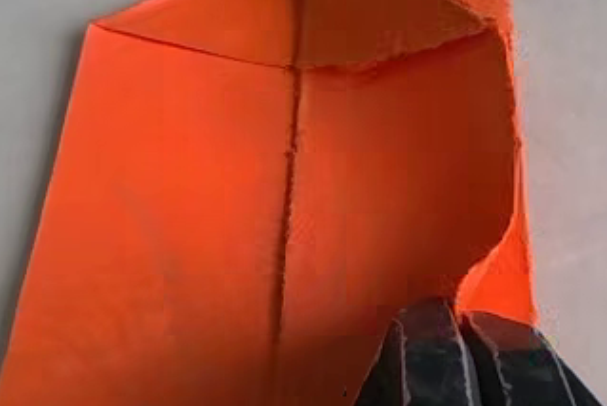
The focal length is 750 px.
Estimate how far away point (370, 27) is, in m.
0.128
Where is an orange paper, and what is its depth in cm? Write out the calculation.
Position in the image: (290, 153)
Edge pixels: (43, 220), (522, 180)
Size in the image = √((522 - 43)² + (220 - 180)²) = 481 px
Real size ≈ 7.2 cm
Distance = focal length · real size / size in the image = 750 · 7.2 / 481 = 11.2 cm
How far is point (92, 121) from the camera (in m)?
0.115
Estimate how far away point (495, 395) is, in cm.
7.3
